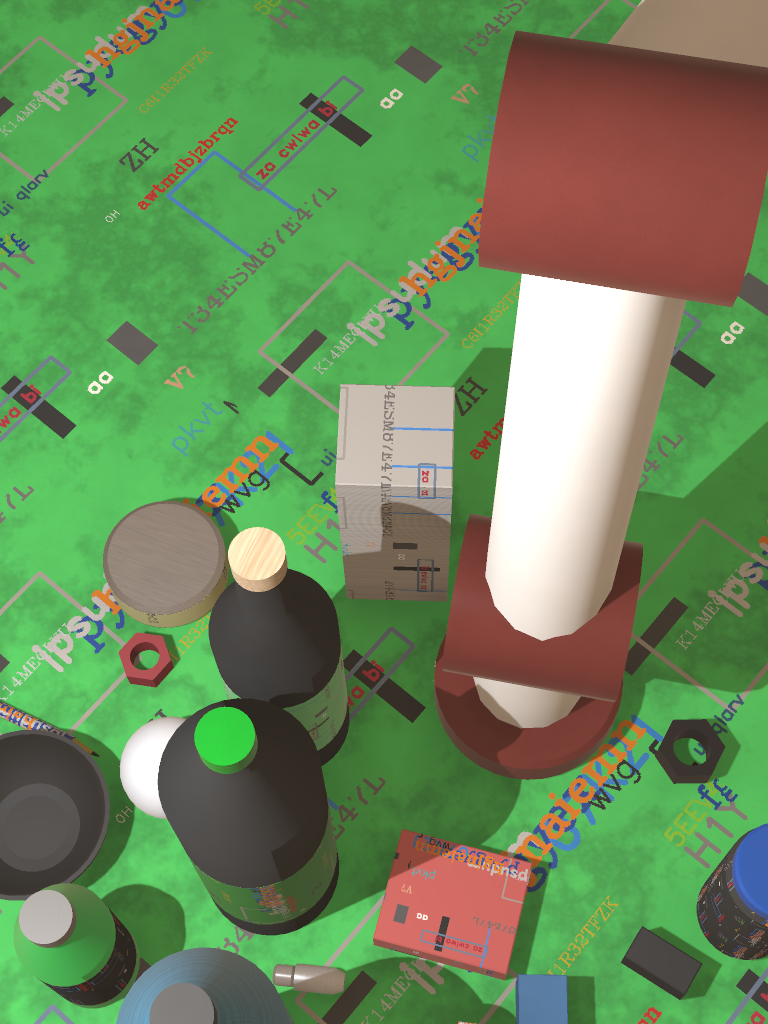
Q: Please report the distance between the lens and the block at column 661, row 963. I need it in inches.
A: 42.4
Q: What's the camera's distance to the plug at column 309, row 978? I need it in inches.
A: 42.8
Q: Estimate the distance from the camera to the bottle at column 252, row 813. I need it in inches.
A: 34.7
